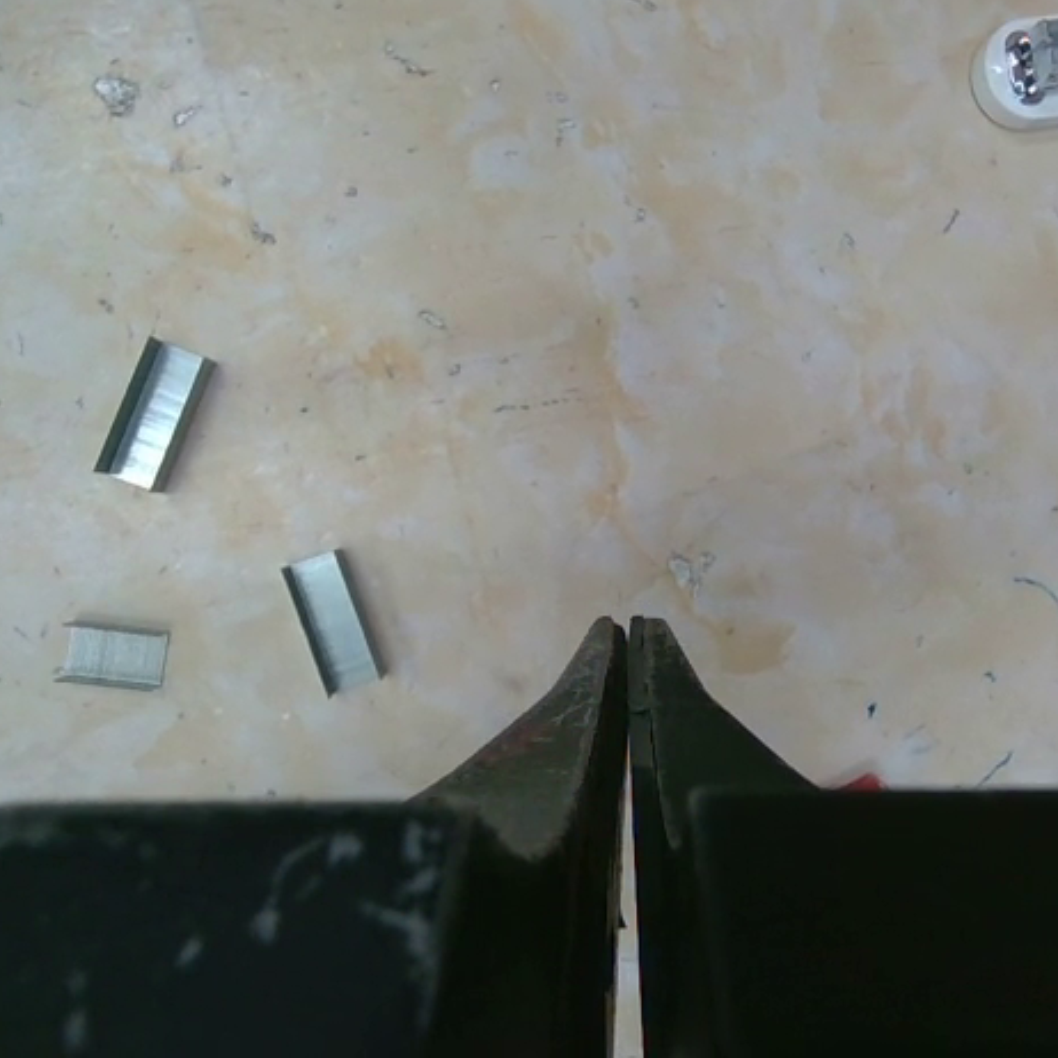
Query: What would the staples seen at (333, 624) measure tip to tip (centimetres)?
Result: 3.2 cm or so.
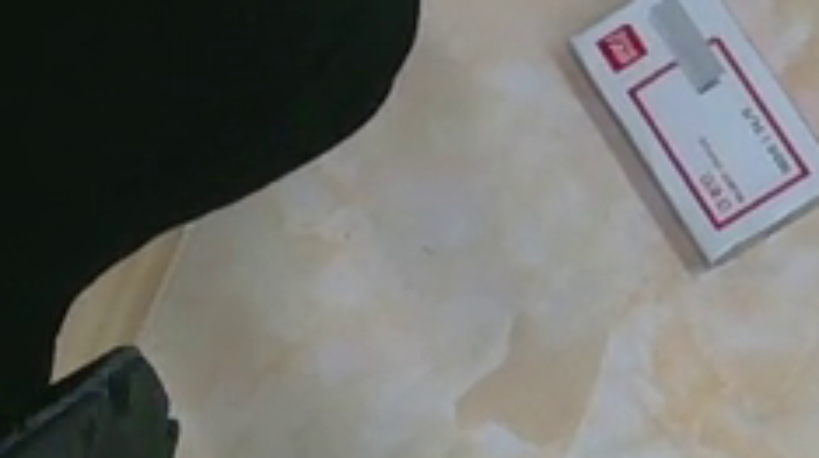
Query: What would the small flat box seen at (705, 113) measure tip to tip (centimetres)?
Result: 6.9 cm or so.
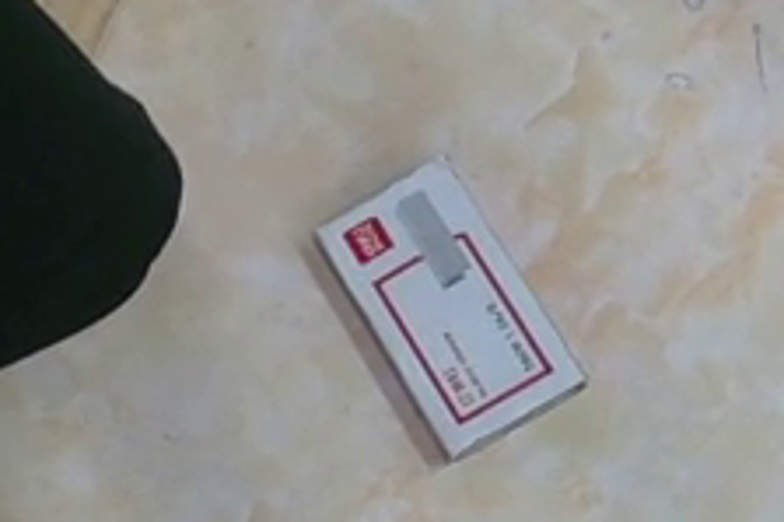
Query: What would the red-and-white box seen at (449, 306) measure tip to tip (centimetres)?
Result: 6.9 cm or so.
